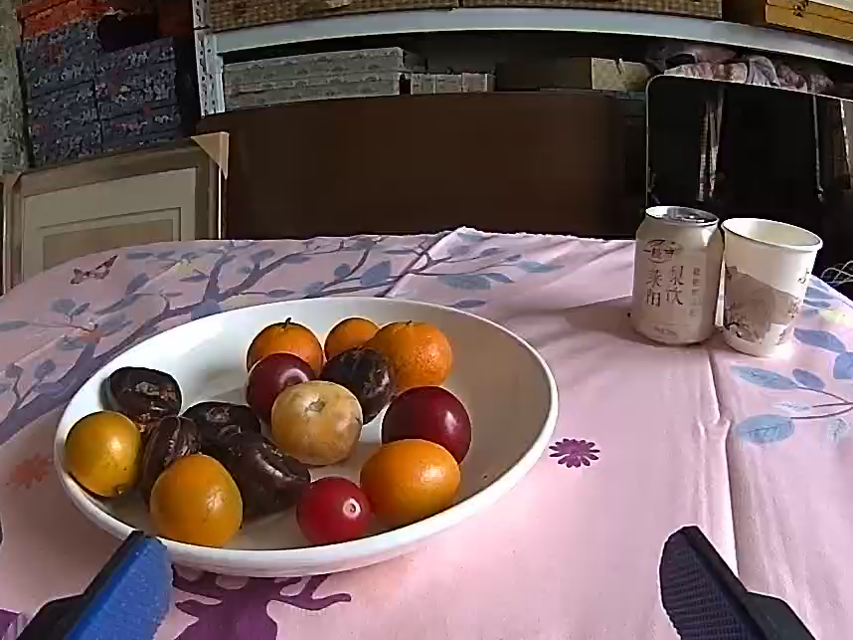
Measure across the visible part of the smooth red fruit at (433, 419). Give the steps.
Actual size: about 3.8 cm
Endpoints: (388, 408), (471, 429)
Size in pixels = sqrt((471 - 388)^2 + (429 - 408)^2) = 86 px
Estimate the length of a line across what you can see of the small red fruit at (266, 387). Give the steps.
Actual size: about 3.6 cm
Endpoints: (248, 406), (298, 357)
Size in pixels = sqrt((298 - 248)^2 + (406 - 357)^2) = 70 px
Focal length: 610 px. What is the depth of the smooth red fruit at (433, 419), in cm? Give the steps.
Distance from the camera = focal length * actual size / size in pixels = 610 * 3.8 / 86 = 27.0 cm
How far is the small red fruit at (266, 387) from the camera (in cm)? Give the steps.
Distance from the camera = focal length * actual size / size in pixels = 610 * 3.6 / 70 = 31.4 cm
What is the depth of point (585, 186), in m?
1.14
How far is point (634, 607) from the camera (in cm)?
21.0
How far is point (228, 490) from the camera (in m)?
0.22
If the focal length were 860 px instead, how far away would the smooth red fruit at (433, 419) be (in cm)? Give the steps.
Distance from the camera = focal length * actual size / size in pixels = 860 * 3.8 / 86 = 38.0 cm
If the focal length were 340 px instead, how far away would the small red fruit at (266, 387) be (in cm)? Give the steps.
Distance from the camera = focal length * actual size / size in pixels = 340 * 3.6 / 70 = 17.5 cm
